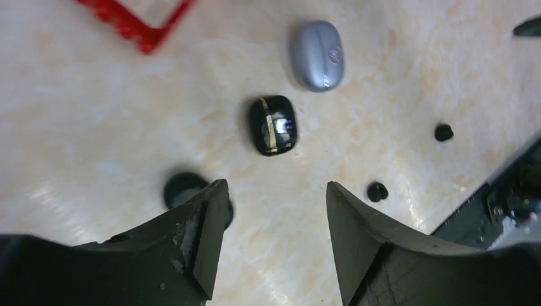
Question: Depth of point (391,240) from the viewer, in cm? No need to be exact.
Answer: 7 centimeters

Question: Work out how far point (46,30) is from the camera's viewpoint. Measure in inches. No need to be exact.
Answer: 7 inches

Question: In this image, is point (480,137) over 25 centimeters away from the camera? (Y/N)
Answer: Y

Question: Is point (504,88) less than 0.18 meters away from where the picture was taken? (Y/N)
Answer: N

